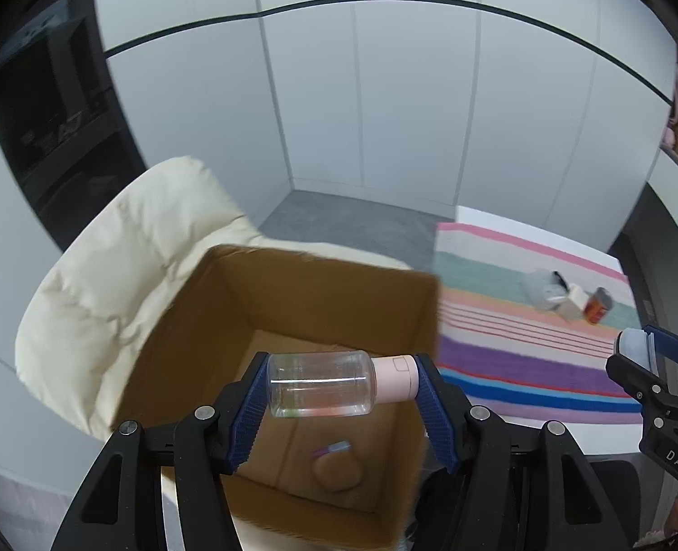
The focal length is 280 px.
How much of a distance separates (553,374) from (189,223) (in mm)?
697

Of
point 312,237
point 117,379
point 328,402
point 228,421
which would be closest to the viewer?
point 228,421

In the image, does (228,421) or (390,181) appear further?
(390,181)

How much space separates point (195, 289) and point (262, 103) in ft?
3.69

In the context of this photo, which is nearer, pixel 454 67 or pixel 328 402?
pixel 328 402

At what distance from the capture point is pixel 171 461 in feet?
0.19

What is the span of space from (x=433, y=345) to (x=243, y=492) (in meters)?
0.29

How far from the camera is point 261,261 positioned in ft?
1.14

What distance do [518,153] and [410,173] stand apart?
0.52 metres

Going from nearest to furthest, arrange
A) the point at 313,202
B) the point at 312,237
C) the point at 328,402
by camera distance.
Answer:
the point at 328,402, the point at 312,237, the point at 313,202

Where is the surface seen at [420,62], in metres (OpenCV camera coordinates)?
(0.307, -0.819, 0.797)

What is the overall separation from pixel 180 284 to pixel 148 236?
4.45 inches

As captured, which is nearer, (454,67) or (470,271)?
(470,271)

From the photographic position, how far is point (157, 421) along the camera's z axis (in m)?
0.27

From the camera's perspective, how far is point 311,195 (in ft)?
4.96

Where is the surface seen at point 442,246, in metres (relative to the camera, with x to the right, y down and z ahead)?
(0.218, -0.063, 0.559)

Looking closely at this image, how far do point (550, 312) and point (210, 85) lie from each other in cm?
123.7

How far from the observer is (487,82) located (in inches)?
29.28

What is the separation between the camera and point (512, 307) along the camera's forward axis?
1.474 feet

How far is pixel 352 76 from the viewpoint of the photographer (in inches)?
37.22

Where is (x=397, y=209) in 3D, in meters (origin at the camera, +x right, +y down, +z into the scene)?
(0.300, -0.341, 1.372)

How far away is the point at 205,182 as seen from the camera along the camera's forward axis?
1.474 feet

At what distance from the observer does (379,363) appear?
11.1cm
